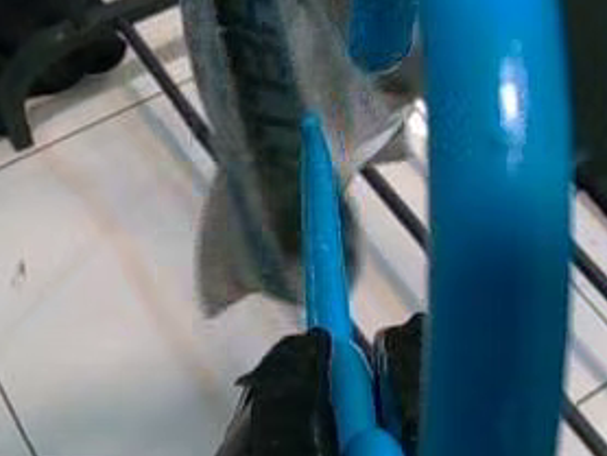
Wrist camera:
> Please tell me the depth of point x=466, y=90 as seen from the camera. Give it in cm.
5.0cm.
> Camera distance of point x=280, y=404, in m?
0.076m.
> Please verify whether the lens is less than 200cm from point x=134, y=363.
Yes.
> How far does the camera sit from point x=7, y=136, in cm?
97.6cm.
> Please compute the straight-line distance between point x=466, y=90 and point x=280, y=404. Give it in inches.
1.4in.
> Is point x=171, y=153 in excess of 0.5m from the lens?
Yes.
